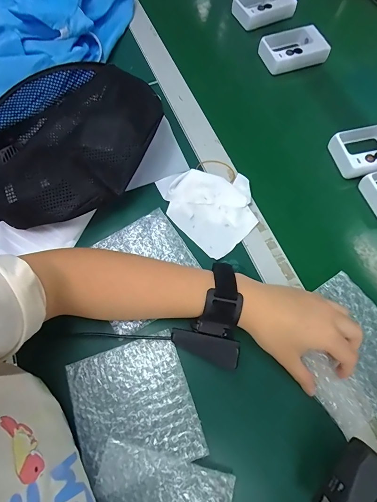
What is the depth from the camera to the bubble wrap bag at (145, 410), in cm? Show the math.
Edges: (142, 340), (171, 456)
Physical size parallel to the image plane ~ 12.5 cm
Apparent size = sqrt((171 - 142)**2 + (456 - 340)**2) = 120 px
Focal length ~ 290 px
Distance = focal length * physical size / apparent size = 290 * 12.5 / 120 = 30.2 cm
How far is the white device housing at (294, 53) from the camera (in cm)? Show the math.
Edges: (260, 57), (326, 40)
Physical size parallel to the image plane ~ 11.3 cm
Apparent size = sqrt((326 - 260)**2 + (57 - 40)**2) = 68 px
Distance = focal length * physical size / apparent size = 290 * 11.3 / 68 = 48.2 cm
